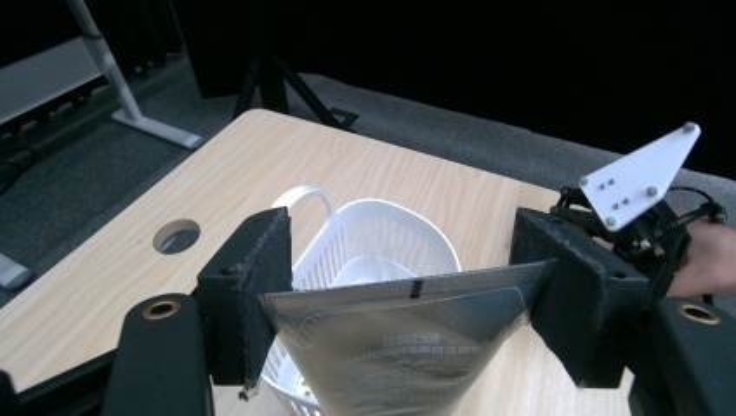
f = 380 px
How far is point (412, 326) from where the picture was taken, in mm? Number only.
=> 72
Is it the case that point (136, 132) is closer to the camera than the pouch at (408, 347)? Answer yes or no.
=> no
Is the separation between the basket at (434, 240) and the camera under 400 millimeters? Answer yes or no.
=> yes
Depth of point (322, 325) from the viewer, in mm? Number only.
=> 71
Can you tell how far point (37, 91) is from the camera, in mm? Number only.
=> 1377
